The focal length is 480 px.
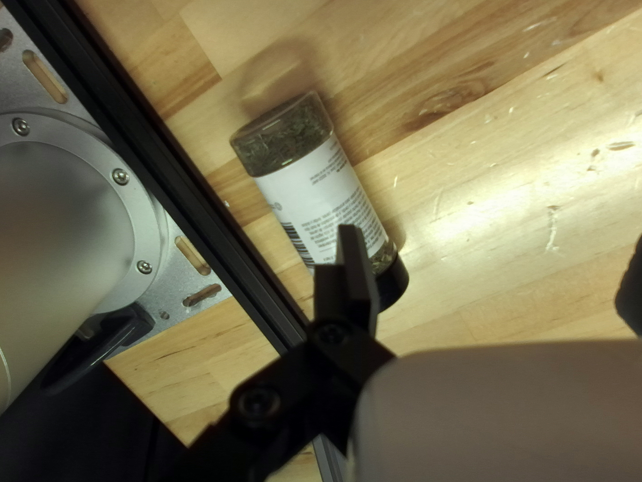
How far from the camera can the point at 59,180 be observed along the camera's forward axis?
213mm

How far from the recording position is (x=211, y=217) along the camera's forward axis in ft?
0.817

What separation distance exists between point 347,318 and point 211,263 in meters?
0.165

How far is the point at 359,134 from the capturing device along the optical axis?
0.776ft

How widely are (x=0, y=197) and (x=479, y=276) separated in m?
0.234

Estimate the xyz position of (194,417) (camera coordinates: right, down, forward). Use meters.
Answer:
(-0.096, 0.133, 0.351)

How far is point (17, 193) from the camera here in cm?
19.2

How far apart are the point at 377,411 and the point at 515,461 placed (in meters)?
0.019

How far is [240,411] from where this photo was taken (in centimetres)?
9.0

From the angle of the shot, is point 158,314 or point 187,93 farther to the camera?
point 158,314

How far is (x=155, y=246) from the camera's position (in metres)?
0.272

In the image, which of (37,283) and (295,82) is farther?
(295,82)

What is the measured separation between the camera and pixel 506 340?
284mm

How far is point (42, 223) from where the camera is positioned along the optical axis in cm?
19.4

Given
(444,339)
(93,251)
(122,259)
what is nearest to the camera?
(93,251)

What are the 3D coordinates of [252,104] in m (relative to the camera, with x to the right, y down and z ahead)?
(-0.035, -0.068, 0.236)

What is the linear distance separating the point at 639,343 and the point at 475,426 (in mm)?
36
